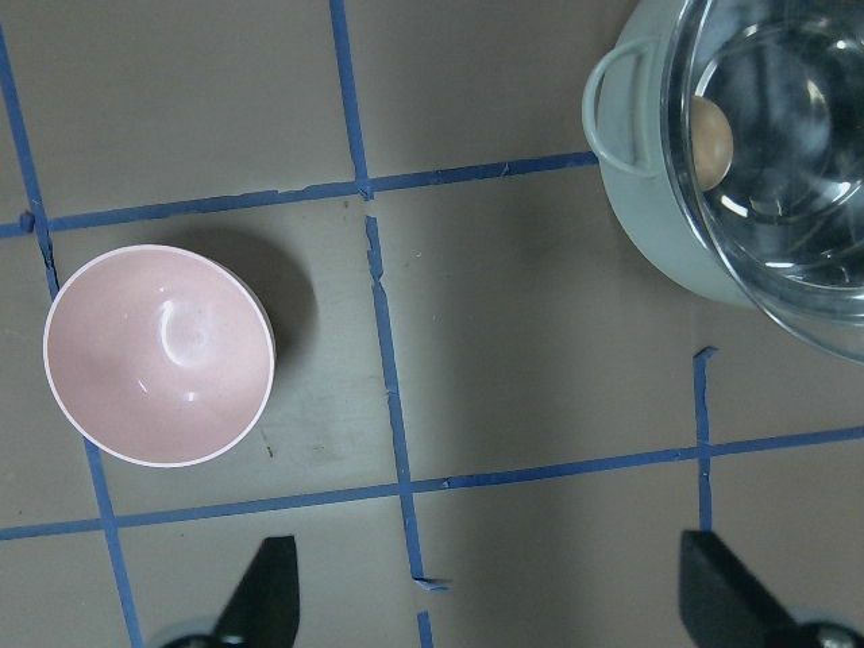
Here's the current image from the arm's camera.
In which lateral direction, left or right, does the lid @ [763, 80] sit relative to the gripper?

right

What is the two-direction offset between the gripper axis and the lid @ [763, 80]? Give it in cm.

right: 20.1cm and up: 19.0cm

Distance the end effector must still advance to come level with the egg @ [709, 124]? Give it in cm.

23.8cm

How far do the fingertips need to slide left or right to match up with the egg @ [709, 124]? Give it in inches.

right: 6.0in

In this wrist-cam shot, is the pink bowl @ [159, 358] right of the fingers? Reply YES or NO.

NO

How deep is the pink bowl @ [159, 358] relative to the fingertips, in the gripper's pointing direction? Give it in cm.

30.4cm

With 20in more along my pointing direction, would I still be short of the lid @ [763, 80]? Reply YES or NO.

NO

